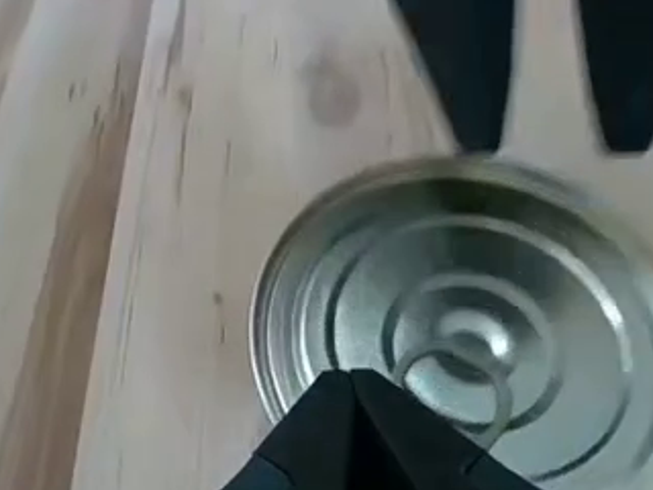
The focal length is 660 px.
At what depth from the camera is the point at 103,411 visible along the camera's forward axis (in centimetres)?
15.2

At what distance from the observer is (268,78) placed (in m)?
0.227

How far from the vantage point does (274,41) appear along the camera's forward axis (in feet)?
0.783

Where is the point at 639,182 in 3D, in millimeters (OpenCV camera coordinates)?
(96, -19, 208)

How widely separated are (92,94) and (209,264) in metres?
0.080

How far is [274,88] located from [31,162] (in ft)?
0.266

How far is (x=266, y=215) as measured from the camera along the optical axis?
0.191 m

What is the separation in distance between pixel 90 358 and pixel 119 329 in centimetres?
1.0

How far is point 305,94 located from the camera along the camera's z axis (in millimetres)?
223

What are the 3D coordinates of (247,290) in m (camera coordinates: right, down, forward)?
(-0.021, 0.012, 0.175)

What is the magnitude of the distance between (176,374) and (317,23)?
5.75 inches

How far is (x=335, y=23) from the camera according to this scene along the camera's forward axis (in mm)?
247

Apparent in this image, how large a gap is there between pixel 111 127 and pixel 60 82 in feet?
0.095

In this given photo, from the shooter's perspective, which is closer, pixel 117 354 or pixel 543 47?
pixel 117 354

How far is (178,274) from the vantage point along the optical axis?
0.177 metres

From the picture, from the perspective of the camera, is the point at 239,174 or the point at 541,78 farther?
the point at 541,78

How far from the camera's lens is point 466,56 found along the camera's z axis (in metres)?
0.127

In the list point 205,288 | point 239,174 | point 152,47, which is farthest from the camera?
point 152,47

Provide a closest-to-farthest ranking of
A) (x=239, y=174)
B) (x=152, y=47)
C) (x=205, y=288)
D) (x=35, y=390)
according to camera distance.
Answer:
(x=35, y=390), (x=205, y=288), (x=239, y=174), (x=152, y=47)

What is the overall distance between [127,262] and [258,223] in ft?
0.125

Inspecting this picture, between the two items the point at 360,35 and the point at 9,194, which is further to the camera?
the point at 360,35

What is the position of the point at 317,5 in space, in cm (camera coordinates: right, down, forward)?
(-0.4, -8.9, 25.4)

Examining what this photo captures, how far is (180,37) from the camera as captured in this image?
0.237 metres
